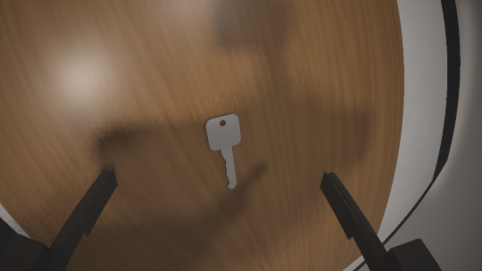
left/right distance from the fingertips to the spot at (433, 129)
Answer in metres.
right 0.403

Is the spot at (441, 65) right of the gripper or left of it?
right

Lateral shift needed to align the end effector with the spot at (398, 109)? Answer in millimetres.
right 211

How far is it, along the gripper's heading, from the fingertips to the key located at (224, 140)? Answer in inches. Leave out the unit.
1.5

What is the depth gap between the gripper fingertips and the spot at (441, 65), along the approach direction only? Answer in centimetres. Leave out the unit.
16.6

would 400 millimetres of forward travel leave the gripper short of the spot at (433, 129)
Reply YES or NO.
NO

